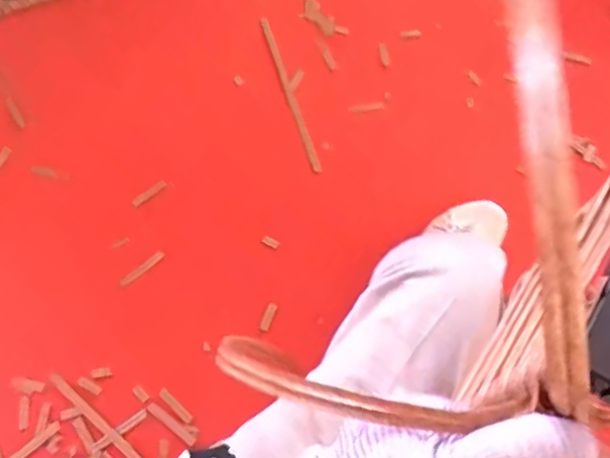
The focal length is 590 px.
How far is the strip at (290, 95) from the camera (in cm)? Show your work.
Opposite edges: (261, 18), (318, 173)
Real size ~ 27.0 cm
Size in the image = sqrt((318 - 261)**2 + (173 - 18)**2) = 165 px
Depth = focal length * real size / size in the image = 590 * 27.0 / 165 = 96.5 cm
